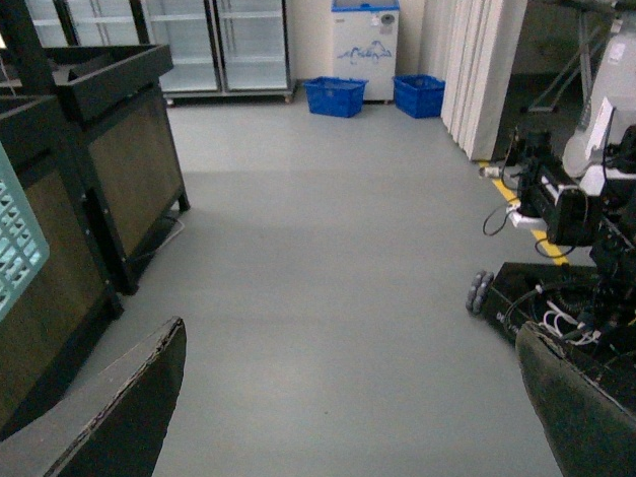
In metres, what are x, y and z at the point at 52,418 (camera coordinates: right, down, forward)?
(-0.044, 0.030, 0.066)

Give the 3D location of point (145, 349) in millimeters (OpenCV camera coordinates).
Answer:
(-36, 23, 83)

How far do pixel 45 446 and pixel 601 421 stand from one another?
94 mm

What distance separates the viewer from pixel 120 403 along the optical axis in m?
0.071

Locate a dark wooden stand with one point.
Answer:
(125, 148)

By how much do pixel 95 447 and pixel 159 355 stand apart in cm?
2.1

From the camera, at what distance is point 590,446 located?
0.248ft

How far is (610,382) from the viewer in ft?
0.245

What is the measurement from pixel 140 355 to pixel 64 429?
20 mm

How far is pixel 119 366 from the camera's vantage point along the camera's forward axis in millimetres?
78

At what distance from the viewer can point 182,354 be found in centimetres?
9.7

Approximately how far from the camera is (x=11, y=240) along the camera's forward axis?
1.759ft

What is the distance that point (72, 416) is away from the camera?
66 millimetres

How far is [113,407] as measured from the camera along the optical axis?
69 millimetres

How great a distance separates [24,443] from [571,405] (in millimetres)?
98
